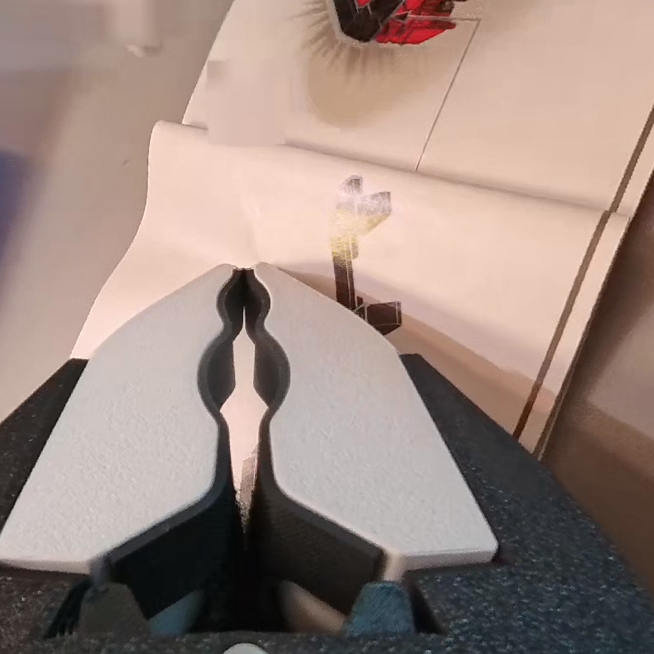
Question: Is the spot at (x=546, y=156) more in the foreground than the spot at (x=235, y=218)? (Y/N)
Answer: Y.

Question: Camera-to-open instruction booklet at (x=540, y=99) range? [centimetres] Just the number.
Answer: 13.1

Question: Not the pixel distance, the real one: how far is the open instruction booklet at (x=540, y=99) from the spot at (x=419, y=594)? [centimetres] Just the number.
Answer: 11.4

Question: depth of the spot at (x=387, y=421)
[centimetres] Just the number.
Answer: 8.5

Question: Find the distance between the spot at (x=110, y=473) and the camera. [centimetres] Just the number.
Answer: 7.2

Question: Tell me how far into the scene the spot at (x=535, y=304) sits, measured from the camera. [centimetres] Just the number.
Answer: 12.1

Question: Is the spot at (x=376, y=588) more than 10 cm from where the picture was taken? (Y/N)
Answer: N.

